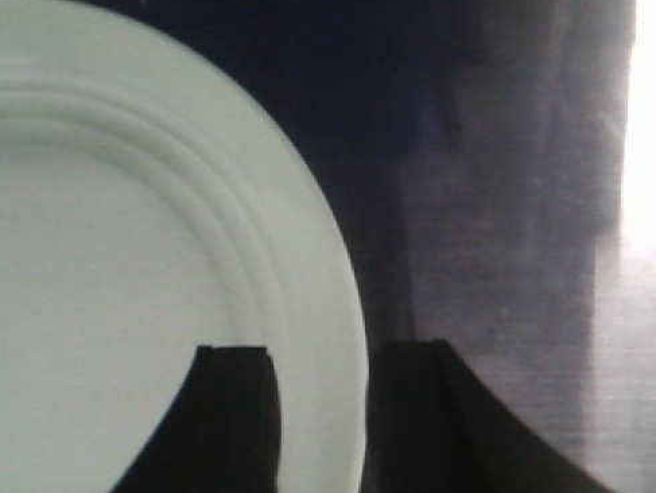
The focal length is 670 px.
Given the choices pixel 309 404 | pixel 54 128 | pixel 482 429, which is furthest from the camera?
pixel 54 128

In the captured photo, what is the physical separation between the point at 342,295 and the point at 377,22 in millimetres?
97

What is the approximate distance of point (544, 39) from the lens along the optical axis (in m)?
0.23

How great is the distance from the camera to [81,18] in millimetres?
200

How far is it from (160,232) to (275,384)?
0.401 ft

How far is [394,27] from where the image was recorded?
225 millimetres

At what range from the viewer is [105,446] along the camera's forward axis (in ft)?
0.68

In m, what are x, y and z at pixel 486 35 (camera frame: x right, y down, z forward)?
(0.054, -0.072, 0.225)

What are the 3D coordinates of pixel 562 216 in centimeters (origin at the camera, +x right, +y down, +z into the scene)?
(7.8, -1.0, 22.3)

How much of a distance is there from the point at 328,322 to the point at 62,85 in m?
0.11

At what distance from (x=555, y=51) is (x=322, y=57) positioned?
8.2 centimetres

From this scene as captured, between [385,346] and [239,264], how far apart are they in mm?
116

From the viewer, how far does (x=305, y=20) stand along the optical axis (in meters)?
0.23

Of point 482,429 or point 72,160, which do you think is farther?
point 72,160

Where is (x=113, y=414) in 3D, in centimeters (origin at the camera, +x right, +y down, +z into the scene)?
(-6.6, 5.1, 20.8)

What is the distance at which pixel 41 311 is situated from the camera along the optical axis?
0.699ft

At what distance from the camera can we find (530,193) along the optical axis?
0.23 meters

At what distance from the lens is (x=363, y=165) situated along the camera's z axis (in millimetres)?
226

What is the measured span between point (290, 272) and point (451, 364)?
0.11m

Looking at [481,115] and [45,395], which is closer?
[45,395]

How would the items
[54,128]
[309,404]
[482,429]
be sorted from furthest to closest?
[54,128] → [309,404] → [482,429]

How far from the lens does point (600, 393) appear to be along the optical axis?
0.705 feet
